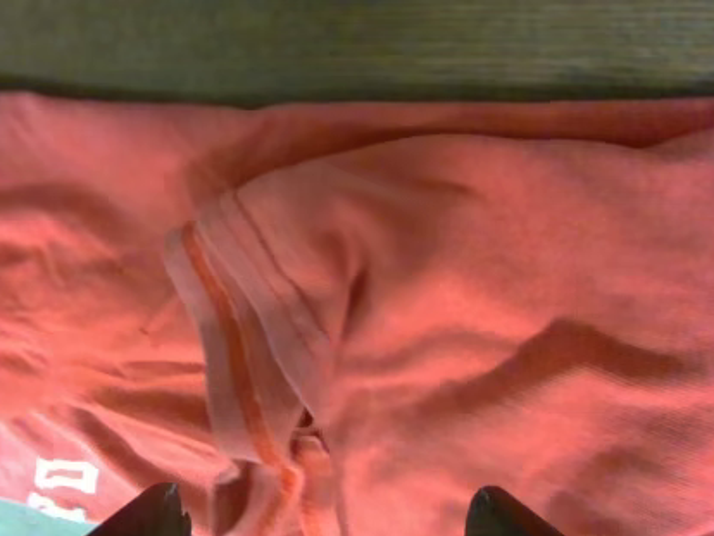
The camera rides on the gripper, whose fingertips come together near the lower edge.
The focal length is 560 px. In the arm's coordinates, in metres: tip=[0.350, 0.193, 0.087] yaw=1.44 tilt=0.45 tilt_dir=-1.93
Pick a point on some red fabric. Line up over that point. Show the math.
Red fabric: at (342, 311)
Spot straight below the gripper: (438, 355)
Offset right in the image ≈ -0.030 m
Offset up in the image ≈ 0.010 m
Image right, in the arm's axes = (cos(yaw), sin(yaw)) = (cos(1.44), sin(1.44)) = (0.130, 0.991)
Image up, in the arm's axes = (-sin(yaw), cos(yaw)) = (-0.991, 0.130)
Move = offset right × image right + offset up × image up = -0.030 × (0.130, 0.991) + 0.010 × (-0.991, 0.130) = (-0.014, -0.028) m
New position = tip + move = (0.350, 0.193) + (-0.014, -0.028) = (0.336, 0.165) m
Distance to move = √((-0.014)² + (-0.028)²) = 0.031 m
Lined up before moving (within 0.02 m)? 0.031 ≥ 0.02, so no
